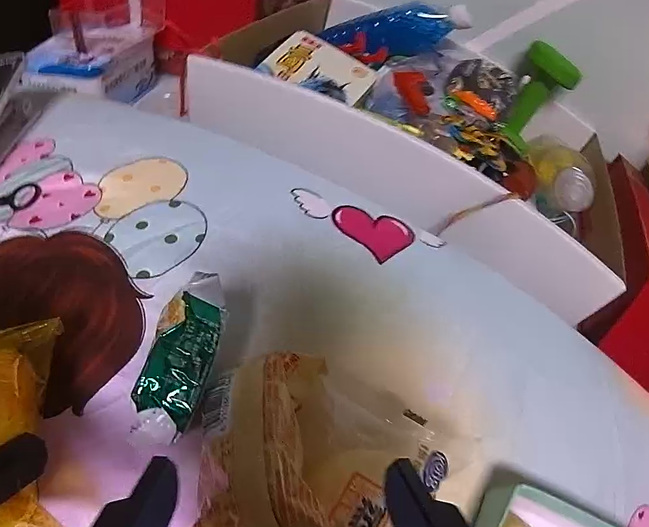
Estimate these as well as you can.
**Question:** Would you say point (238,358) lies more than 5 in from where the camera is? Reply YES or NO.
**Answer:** YES

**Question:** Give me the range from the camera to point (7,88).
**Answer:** 0.227 m

